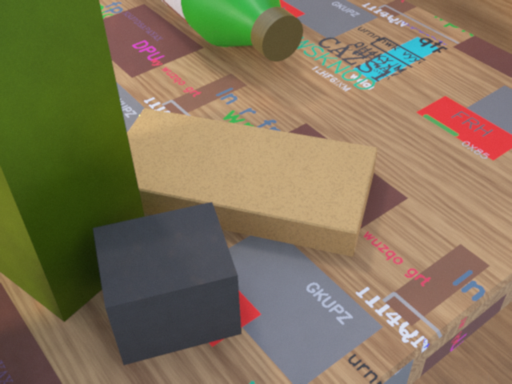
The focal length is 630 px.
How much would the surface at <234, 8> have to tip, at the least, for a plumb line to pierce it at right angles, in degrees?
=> 58°
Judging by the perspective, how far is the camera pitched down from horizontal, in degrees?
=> 44°
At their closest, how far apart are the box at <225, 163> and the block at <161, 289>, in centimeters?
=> 2.0 centimeters
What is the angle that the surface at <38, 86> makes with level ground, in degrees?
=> 90°
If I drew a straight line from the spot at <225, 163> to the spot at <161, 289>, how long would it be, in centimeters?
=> 10.1 centimeters
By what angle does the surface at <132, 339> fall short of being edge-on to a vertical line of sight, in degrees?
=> 0°
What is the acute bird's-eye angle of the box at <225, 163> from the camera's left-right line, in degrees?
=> 17°
